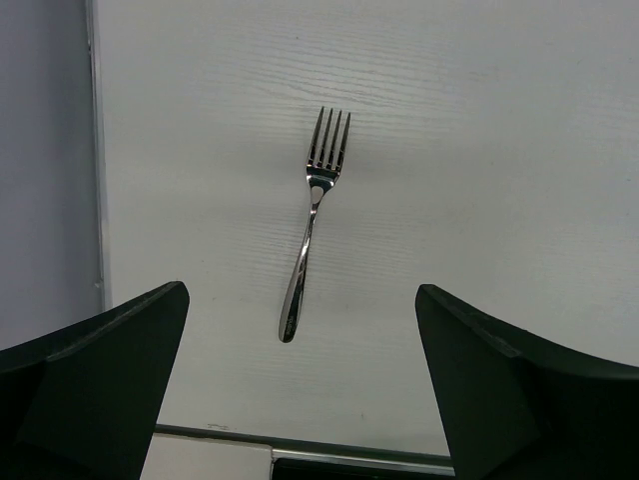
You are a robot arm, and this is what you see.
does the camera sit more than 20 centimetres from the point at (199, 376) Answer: yep
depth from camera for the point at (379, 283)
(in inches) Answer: roughly 12.4 inches
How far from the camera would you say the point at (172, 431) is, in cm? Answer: roughly 36.6 centimetres
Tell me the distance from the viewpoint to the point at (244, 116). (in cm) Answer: roughly 28.5 centimetres
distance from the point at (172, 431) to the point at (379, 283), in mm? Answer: roughly 243 millimetres
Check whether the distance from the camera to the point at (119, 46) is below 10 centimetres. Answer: nope
